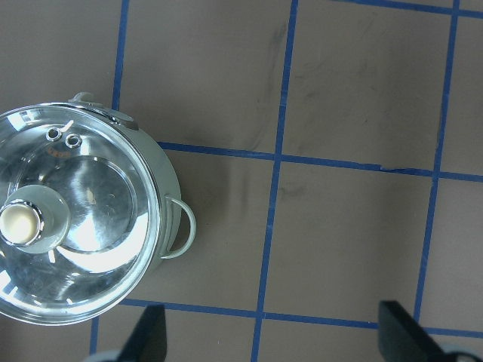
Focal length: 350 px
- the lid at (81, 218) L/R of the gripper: Left
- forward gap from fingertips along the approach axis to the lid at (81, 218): 26.8 centimeters
